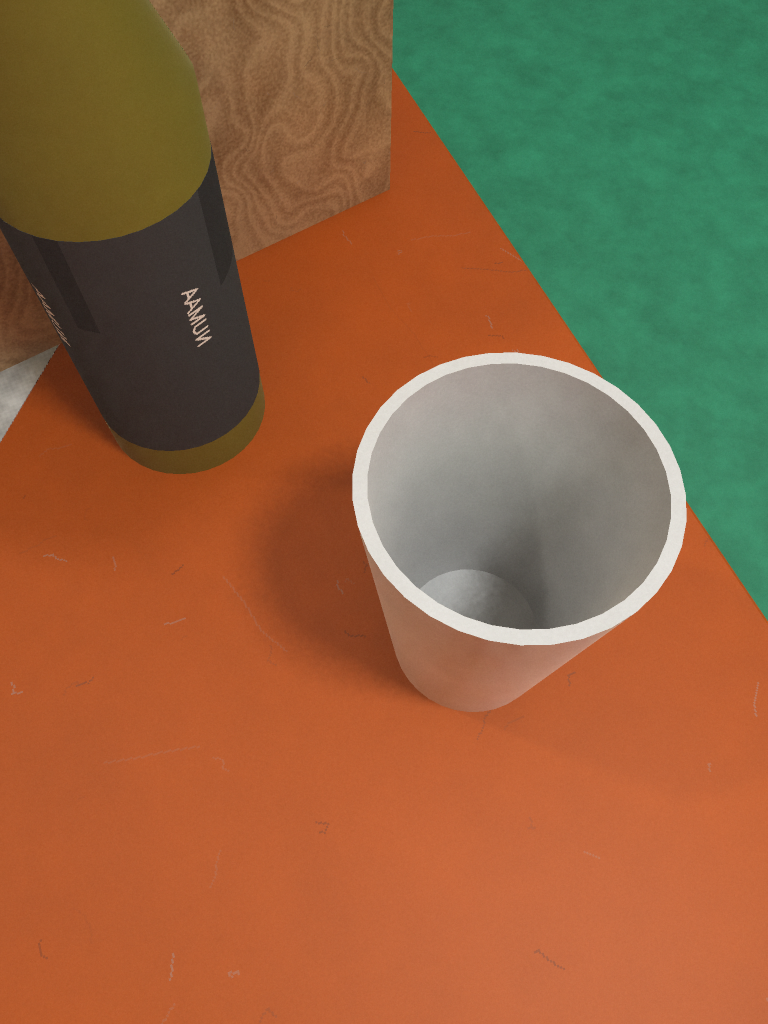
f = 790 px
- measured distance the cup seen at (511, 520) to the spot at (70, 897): 15.5 centimeters.
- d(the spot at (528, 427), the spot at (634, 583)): 4.8 centimeters.
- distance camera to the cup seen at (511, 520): 22.1 centimeters.
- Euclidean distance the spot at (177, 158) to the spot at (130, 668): 14.3 centimeters.
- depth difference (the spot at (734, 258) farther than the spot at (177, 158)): 129.4 centimeters.
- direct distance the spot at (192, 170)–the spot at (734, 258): 151.3 centimeters.
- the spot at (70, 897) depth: 20.8 centimeters.
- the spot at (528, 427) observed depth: 18.8 centimeters.
